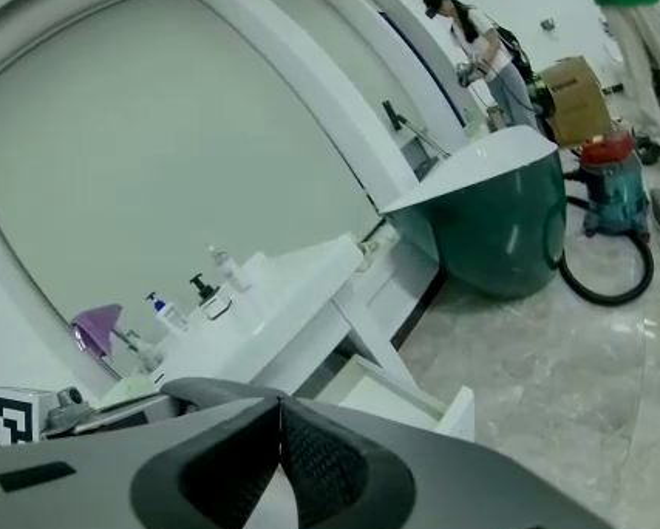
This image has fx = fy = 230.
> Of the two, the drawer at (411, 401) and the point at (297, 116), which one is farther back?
the point at (297, 116)
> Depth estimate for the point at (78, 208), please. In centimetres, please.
roughly 57.8 cm
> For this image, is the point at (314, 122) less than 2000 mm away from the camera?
yes
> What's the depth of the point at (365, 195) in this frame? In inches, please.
roughly 53.5 in
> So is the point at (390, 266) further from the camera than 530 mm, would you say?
yes
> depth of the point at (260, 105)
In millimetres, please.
roughly 1026 mm
